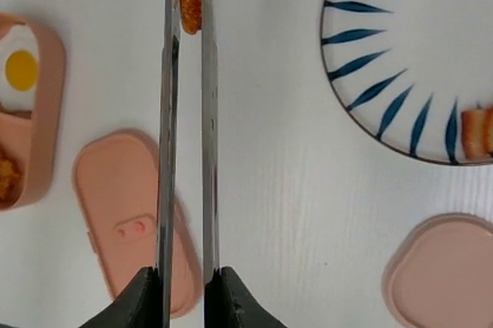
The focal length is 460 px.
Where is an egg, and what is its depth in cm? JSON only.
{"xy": [13, 57], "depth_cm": 46.0}
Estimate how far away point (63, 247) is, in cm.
49.0
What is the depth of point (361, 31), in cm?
34.4
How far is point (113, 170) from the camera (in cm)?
44.4
